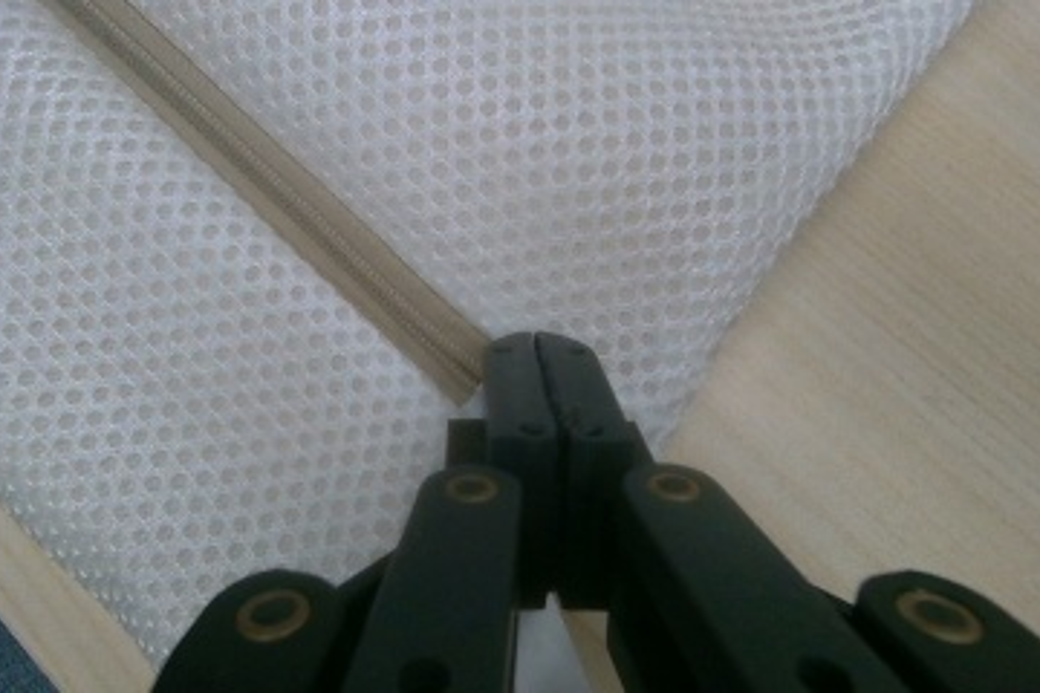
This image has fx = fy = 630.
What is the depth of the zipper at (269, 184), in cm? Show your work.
Actual size: about 1.0 cm
Opposite edges: (251, 204), (293, 160)
Size in pixels = sqrt((293 - 251)^2 + (204 - 160)^2) = 61 px
Depth = focal length * actual size / size in pixels = 630 * 1.0 / 61 = 10.3 cm
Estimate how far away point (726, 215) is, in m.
0.101
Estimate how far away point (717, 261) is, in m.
0.100
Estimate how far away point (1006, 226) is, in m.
0.116
